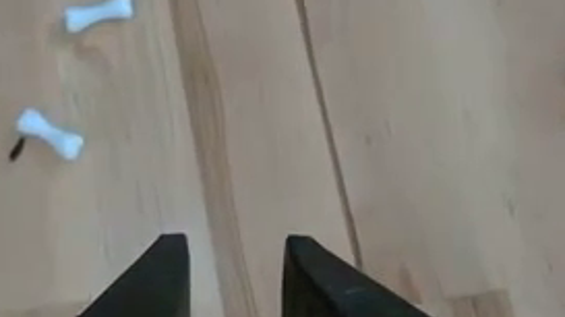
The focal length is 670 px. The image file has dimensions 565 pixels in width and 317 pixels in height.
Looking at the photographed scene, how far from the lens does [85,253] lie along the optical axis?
0.219 metres

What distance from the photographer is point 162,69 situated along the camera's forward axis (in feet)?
0.761

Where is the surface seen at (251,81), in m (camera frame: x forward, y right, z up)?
(0.231, -0.011, 0.026)

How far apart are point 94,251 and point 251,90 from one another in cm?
7.6

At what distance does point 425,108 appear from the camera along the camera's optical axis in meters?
0.230

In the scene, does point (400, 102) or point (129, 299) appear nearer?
point (129, 299)

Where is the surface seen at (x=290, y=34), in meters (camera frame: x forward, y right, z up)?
(0.235, 0.002, 0.043)

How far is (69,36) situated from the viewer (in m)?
0.234

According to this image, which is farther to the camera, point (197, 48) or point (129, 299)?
point (197, 48)

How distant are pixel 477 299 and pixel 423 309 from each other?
0.054ft

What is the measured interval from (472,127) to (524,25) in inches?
1.53

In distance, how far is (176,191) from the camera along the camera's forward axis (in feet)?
0.732

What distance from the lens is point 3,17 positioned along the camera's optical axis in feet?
0.772

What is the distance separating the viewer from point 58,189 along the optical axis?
0.223 meters

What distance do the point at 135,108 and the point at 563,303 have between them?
0.487 ft

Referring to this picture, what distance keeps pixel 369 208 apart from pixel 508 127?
5.1 centimetres

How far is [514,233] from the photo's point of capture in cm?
22.2

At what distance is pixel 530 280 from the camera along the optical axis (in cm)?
21.9

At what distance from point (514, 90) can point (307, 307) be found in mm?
163

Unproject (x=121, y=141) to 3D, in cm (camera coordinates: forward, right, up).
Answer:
(22.7, -5.6, 0.6)
